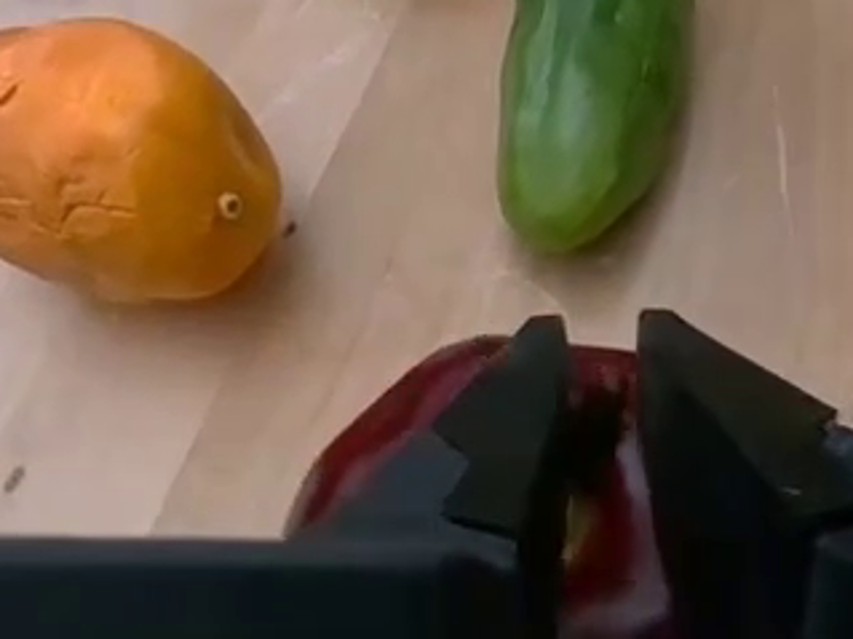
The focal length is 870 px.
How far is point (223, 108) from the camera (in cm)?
19.0
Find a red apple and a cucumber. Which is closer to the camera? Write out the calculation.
Red apple: pixel (619, 637), depth ≈ 9.6 cm
Cucumber: pixel (600, 49), depth ≈ 20.0 cm
Depths: 9.6 < 20.0
Answer: red apple
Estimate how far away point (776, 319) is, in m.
0.20
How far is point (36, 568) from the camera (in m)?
0.04
